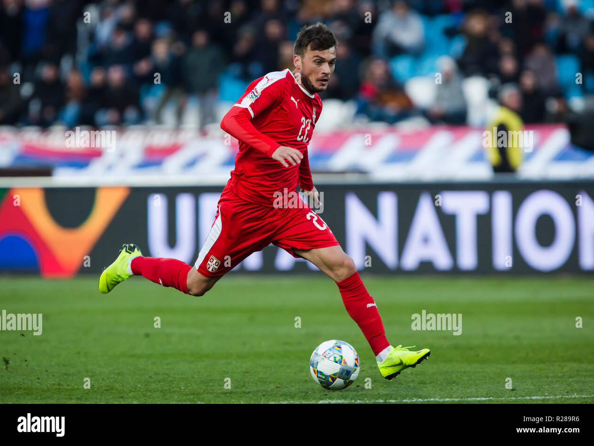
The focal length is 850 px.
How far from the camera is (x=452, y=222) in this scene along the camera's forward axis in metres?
12.1

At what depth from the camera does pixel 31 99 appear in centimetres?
1681

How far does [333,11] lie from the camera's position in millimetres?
17077

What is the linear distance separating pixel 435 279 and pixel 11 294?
5.73 metres

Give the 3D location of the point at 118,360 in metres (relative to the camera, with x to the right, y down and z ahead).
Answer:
(-1.44, 1.11, 6.87)

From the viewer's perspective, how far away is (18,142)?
15321 mm

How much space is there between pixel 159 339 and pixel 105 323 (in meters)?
1.22

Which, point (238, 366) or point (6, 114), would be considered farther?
point (6, 114)

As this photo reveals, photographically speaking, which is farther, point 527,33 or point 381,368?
point 527,33

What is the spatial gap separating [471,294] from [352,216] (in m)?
2.32

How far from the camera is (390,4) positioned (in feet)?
56.7

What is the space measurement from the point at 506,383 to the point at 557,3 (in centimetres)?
1351

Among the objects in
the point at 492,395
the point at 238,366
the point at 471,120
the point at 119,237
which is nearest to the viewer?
the point at 492,395

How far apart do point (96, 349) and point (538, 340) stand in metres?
3.97

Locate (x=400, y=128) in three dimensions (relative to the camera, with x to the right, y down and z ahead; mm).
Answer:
(1747, -1593, 14372)

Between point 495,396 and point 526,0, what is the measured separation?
13217 millimetres

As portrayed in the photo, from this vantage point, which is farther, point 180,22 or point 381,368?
point 180,22

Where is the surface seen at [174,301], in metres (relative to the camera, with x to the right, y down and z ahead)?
(-1.54, 0.99, 10.72)

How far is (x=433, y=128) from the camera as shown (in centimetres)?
1436

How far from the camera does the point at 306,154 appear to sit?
6480mm

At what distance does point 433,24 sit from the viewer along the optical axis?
17261 millimetres

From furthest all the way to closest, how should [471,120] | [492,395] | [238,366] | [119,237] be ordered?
[471,120], [119,237], [238,366], [492,395]
